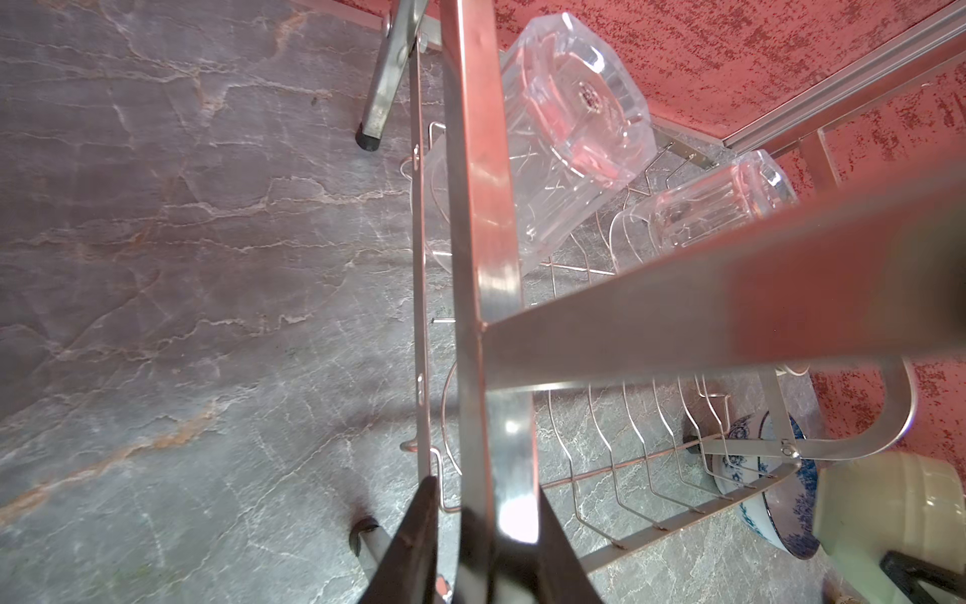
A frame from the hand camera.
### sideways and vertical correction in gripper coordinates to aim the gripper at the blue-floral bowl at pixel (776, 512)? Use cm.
right 27 cm, down 20 cm

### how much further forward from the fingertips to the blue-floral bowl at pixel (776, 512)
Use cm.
about 13 cm

